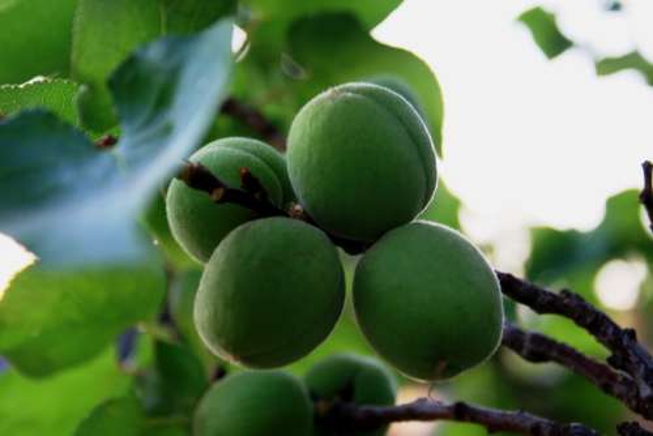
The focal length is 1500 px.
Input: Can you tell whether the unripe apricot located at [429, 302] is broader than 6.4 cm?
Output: no
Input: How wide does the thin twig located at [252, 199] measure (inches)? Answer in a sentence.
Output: The breadth of the thin twig located at [252, 199] is about 0.2 in.
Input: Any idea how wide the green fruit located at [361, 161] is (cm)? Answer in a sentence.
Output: Edge to edge, the green fruit located at [361, 161] spans 3.4 cm.
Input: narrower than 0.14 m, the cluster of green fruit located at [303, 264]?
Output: yes
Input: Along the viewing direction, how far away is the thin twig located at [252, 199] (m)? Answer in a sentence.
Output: The z-distance from the camera to the thin twig located at [252, 199] is 0.334 m.
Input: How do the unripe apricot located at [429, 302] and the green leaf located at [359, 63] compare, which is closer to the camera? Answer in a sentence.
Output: Of the unripe apricot located at [429, 302] and the green leaf located at [359, 63], nearest the camera position is the unripe apricot.
